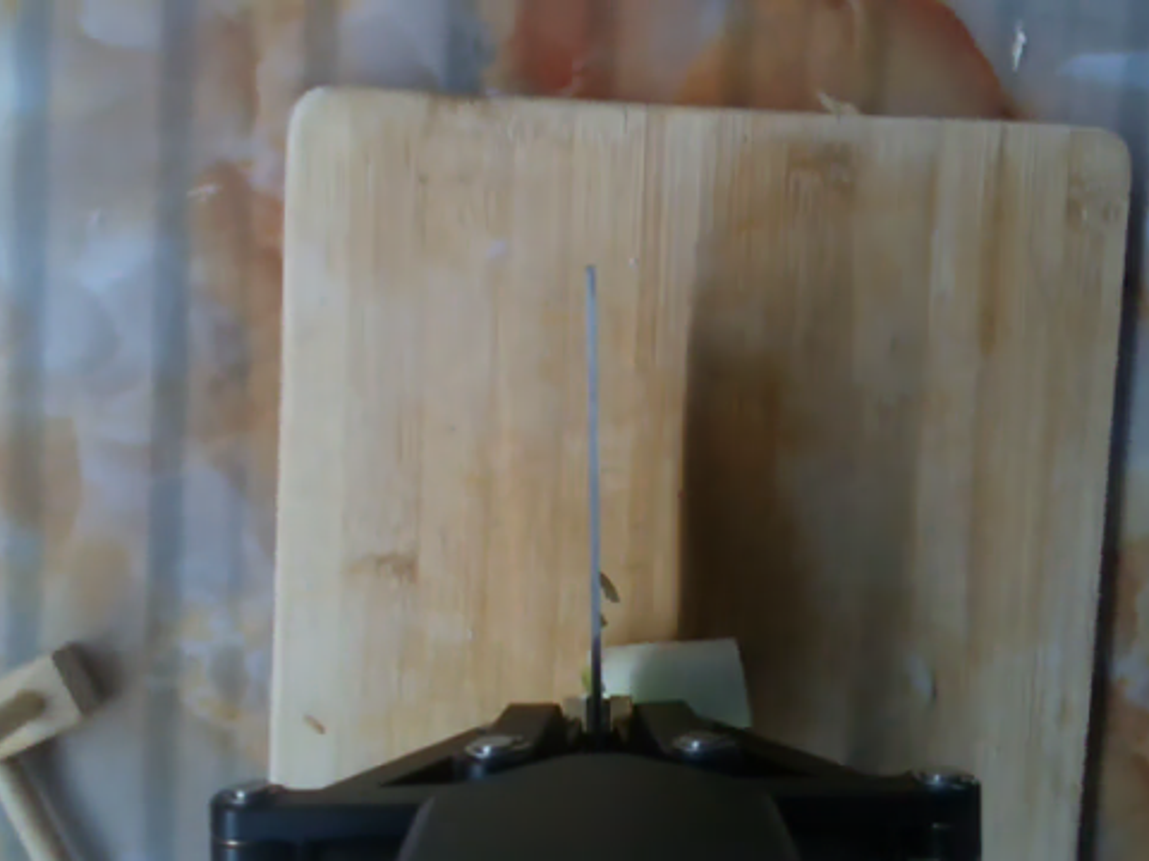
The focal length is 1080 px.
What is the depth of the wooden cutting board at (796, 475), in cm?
30.7
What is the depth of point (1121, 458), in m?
0.33
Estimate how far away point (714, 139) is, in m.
0.30
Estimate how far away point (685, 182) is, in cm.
30.0
